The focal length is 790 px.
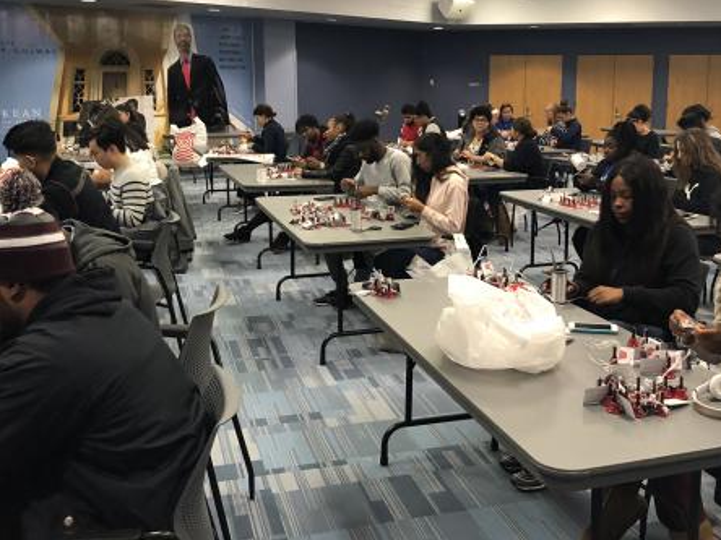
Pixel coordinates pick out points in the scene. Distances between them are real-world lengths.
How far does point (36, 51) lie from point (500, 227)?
25.7ft

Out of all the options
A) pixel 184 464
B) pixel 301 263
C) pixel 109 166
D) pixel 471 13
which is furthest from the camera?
pixel 471 13

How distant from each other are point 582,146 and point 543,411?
9517mm

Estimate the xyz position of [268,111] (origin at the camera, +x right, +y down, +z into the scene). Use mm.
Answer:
(-1134, -1978, 9833)

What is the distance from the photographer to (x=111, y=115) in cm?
583

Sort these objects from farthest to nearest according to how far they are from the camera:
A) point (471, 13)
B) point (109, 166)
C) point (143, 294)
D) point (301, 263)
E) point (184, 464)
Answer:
point (471, 13)
point (301, 263)
point (109, 166)
point (143, 294)
point (184, 464)

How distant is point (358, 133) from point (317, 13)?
24.3 ft

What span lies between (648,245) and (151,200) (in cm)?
314

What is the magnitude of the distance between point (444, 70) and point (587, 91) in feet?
9.50

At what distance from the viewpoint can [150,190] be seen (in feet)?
16.7

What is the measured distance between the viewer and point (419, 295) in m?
3.37

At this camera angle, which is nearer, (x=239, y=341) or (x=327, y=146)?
(x=239, y=341)

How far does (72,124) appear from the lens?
12125 mm

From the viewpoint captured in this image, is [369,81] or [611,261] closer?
[611,261]

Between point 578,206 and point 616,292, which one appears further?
point 578,206

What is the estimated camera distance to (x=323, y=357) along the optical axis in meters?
4.81

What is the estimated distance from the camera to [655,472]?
1.89 meters

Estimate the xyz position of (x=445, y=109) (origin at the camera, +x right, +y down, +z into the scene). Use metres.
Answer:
(1.75, -3.31, 16.05)

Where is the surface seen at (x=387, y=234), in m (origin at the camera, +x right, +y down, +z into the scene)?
(0.16, -0.21, 4.64)

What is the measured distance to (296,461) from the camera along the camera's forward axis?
3.61 meters

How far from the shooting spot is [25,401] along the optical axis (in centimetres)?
166

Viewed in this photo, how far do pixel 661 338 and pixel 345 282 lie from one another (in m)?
2.33

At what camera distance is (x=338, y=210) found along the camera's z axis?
5.38 meters
